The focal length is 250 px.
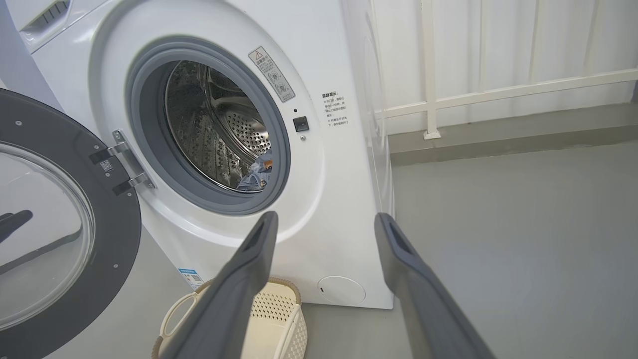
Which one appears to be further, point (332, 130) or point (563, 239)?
point (563, 239)

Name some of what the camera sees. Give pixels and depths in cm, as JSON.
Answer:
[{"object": "white railing", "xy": [428, 75], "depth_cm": 99.1}]

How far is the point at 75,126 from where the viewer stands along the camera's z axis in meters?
0.438

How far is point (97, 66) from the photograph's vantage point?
43.1 cm

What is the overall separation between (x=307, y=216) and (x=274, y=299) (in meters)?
0.264

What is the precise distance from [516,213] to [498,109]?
1.967 feet

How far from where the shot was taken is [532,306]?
1.561 feet

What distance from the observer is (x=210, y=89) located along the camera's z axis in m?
0.738

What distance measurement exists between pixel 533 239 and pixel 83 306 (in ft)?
3.338

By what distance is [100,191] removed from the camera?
465 mm

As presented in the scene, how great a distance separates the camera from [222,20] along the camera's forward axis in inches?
13.23

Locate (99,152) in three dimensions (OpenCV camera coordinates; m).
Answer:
(-0.438, -0.049, 0.470)

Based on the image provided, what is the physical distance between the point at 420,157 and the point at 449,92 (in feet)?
0.988

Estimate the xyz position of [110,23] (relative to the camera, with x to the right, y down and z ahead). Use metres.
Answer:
(-0.344, -0.255, 0.383)

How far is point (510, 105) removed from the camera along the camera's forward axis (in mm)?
1049

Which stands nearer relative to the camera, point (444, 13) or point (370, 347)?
point (370, 347)

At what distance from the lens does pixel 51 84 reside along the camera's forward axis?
0.464m

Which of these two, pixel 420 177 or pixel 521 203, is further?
pixel 420 177
